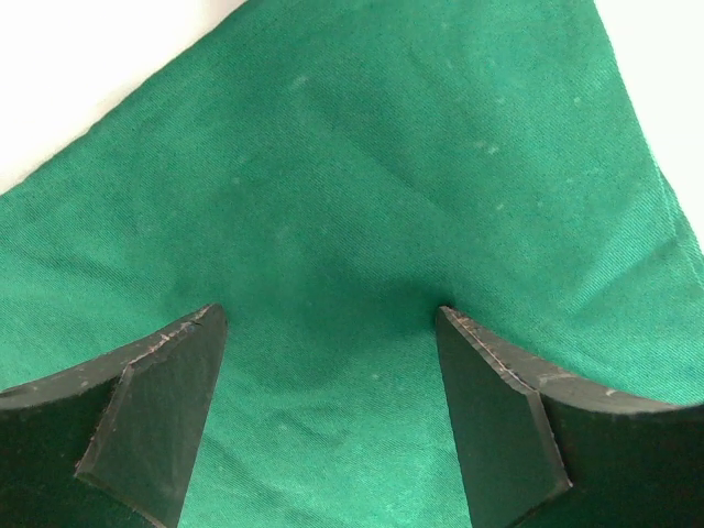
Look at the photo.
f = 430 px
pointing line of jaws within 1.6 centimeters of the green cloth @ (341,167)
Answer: No
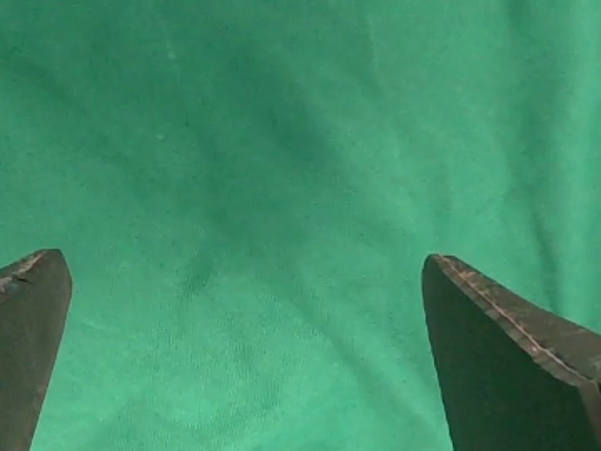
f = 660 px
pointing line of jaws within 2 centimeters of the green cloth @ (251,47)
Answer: Yes
